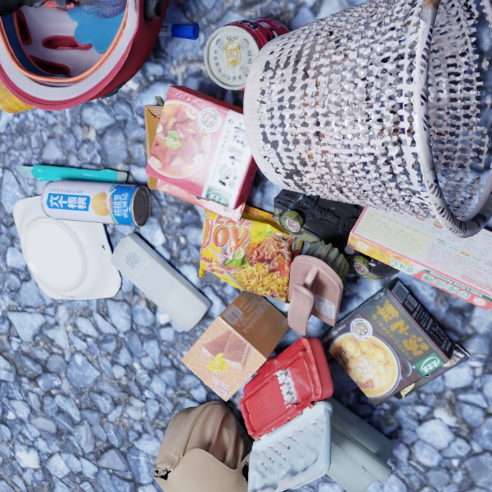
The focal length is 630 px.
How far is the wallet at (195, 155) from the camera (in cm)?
74.3
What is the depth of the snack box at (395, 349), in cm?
72.7
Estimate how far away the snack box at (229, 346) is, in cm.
78.3
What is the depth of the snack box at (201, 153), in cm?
69.7
